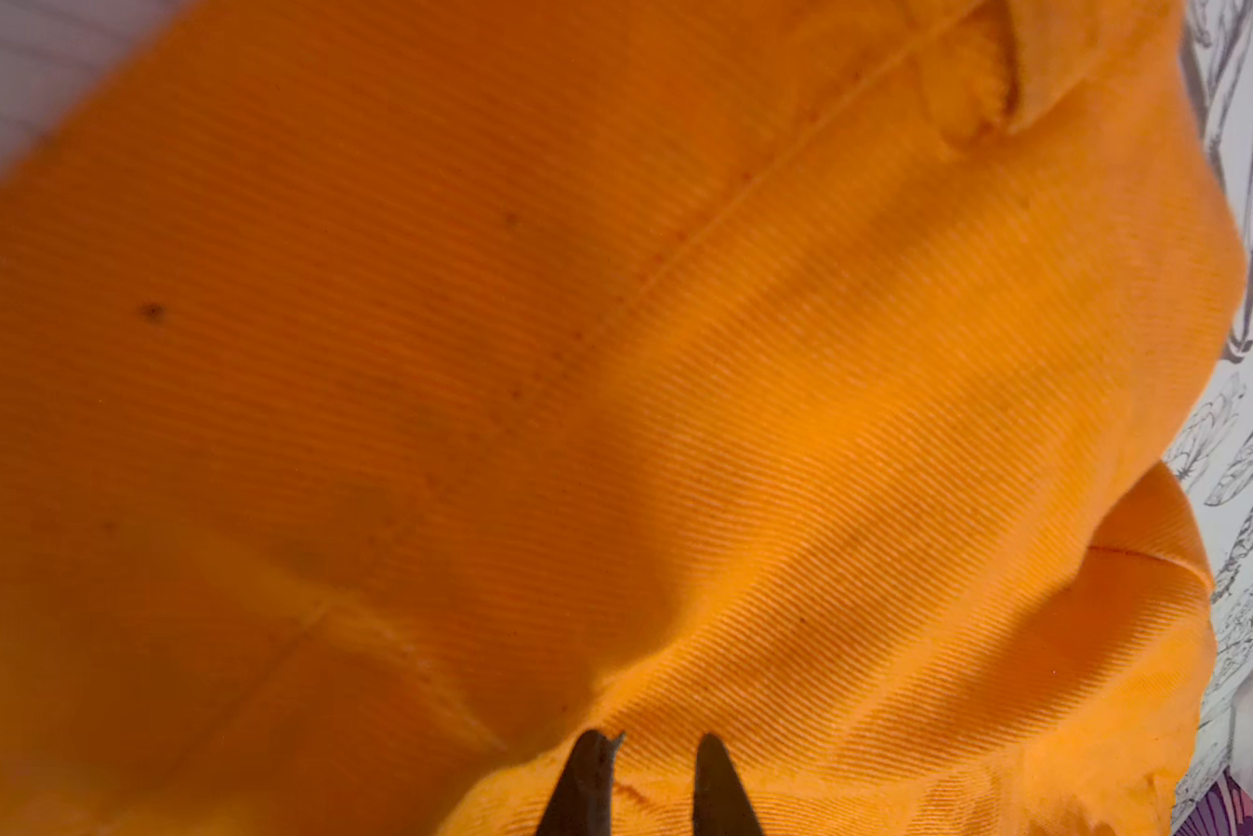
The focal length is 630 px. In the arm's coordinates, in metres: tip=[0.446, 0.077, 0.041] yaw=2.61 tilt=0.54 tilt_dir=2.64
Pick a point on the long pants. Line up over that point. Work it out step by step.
Long pants: pixel (661, 352)
Where the gripper would land: (625, 718)
Offset right in the picture ≈ 0.003 m
Offset up in the picture ≈ 0.061 m
Picture right, in the arm's axes = (cos(yaw), sin(yaw)) = (cos(2.61), sin(2.61)) = (-0.862, 0.507)
Picture up, in the arm's axes = (-sin(yaw), cos(yaw)) = (-0.507, -0.862)
Move = offset right * picture right + offset up * picture up = 0.003 * (-0.862, 0.507) + 0.061 * (-0.507, -0.862) = (-0.034, -0.051) m
Target = tip + move = (0.446, 0.077) + (-0.034, -0.051) = (0.412, 0.026) m
Length of the move = sqrt((-0.034)^2 + (-0.051)^2) = 0.061 m
Already lined up (within 0.02 m)? 0.061 >= 0.02, so no
